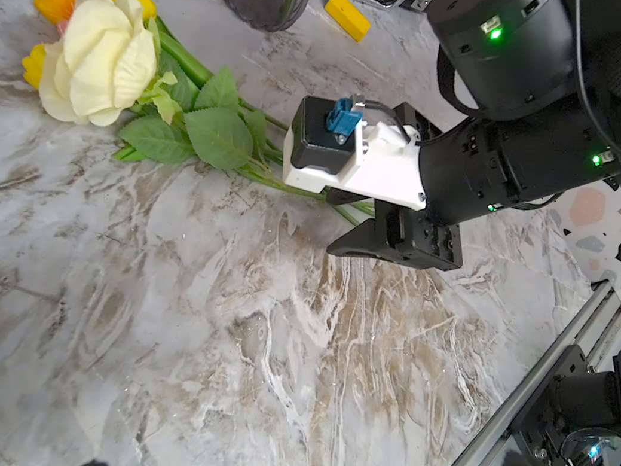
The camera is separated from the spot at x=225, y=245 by 32 cm.
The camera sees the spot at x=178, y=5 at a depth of 39 cm.
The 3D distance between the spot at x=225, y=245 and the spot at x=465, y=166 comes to 18 cm.
